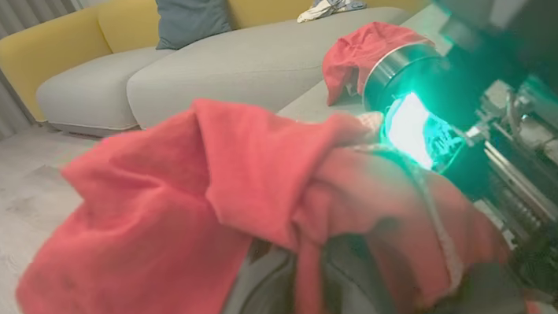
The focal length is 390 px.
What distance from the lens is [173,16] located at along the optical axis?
1945 mm

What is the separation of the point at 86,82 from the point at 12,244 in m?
0.863

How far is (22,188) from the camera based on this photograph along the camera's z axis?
2.047 meters

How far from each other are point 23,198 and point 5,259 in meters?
0.566

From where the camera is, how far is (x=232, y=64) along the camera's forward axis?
1.231 m

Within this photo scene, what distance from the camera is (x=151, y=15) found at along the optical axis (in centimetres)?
232.6

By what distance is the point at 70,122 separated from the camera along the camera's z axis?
242.7 centimetres

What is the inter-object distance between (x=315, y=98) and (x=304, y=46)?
0.461 meters

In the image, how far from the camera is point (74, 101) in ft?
7.183

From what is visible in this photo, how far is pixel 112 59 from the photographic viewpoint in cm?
226.7

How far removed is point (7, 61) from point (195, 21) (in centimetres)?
160.2

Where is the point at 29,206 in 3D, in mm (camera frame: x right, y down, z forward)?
(-1083, 216, 1780)

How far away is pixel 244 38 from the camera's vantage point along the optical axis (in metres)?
1.485

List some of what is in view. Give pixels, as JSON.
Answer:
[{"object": "cloth", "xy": [172, 238]}]

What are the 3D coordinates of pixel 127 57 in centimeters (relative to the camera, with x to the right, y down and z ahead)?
(-79.9, -52.8, 213.7)
